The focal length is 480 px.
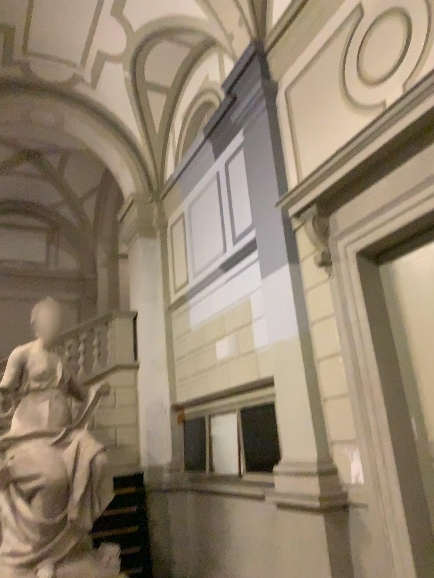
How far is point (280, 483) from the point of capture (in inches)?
177

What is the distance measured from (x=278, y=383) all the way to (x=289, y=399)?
20 centimetres

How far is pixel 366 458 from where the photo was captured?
12.7 feet

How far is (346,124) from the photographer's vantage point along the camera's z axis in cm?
432

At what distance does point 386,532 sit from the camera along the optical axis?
368cm

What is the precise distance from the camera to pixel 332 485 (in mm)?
4168

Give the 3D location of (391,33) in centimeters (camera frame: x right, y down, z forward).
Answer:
(144, -205, 397)

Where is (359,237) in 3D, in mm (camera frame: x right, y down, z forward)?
(1234, -395, 4156)

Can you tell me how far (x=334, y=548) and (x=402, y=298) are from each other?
217 centimetres

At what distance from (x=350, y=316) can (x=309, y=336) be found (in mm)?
568

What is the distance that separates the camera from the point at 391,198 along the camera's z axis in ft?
12.6

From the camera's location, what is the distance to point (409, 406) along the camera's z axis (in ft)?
12.6

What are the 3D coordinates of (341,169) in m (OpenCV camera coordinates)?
(1.06, -0.97, 4.10)

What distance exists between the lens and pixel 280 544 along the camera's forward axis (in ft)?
15.0

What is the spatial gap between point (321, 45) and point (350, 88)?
89cm

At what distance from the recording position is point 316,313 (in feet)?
15.0
